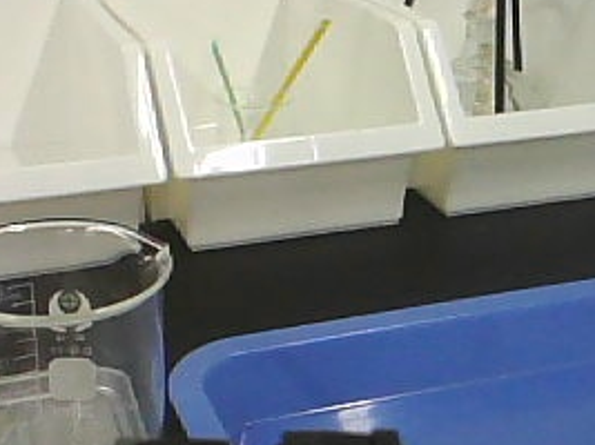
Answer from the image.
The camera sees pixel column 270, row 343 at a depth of 44.5 centimeters.
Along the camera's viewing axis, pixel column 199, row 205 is 58.8 centimeters out.
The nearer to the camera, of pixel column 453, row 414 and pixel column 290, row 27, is pixel column 453, row 414.
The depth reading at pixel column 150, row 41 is 58.1 centimeters.
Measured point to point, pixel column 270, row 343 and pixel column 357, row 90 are 25.9 centimeters apart.
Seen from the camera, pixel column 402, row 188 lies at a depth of 63.2 centimeters.
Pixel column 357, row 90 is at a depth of 66.4 centimeters.
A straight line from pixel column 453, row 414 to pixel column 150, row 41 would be 25.9 centimeters long.
